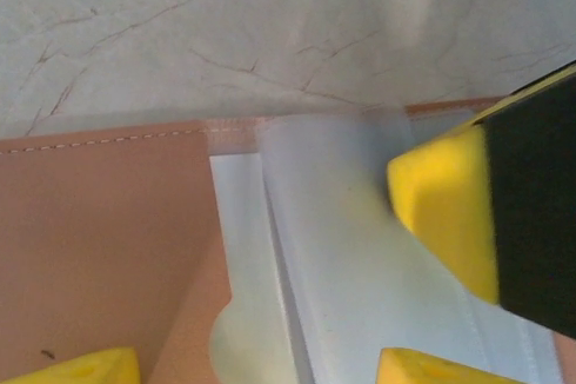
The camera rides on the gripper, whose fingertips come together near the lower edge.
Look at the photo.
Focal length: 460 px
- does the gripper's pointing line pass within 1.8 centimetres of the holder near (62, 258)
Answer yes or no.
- No.
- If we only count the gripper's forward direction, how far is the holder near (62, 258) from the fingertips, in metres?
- 0.016 metres ahead.
